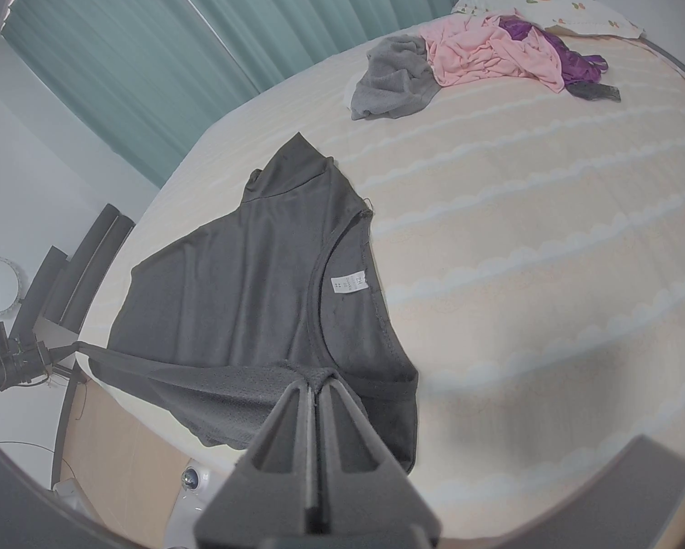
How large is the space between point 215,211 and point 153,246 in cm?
27.1

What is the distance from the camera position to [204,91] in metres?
1.207

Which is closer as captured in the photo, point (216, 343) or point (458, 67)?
point (216, 343)

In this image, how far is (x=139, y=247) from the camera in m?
0.576

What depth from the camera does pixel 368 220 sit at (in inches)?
10.01

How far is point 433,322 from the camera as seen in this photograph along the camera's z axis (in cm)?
18.2

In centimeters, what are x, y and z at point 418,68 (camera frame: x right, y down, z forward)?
(14.1, -34.1, 31.0)

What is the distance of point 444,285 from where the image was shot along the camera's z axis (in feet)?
0.632

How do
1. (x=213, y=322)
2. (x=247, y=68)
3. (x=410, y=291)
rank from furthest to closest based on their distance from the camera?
(x=247, y=68) > (x=213, y=322) > (x=410, y=291)

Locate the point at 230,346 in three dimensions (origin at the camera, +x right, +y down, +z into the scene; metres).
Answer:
(-0.120, 0.080, 0.234)

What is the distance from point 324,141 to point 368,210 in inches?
8.88

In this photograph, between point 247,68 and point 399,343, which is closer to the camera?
point 399,343

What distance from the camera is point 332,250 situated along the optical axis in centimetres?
25.2

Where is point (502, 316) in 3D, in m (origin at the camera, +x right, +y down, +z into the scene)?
(0.122, 0.032, 0.162)

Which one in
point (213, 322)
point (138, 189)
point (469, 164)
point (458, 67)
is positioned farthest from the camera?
point (138, 189)

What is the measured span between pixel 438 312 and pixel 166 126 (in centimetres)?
234.9

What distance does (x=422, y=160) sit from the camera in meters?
0.270

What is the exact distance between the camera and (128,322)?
36.5cm

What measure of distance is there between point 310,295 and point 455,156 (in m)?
0.233

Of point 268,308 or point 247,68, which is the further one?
point 247,68

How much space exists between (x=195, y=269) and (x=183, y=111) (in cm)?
186.0

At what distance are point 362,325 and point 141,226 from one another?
3.195 ft

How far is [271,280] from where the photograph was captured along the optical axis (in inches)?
10.49
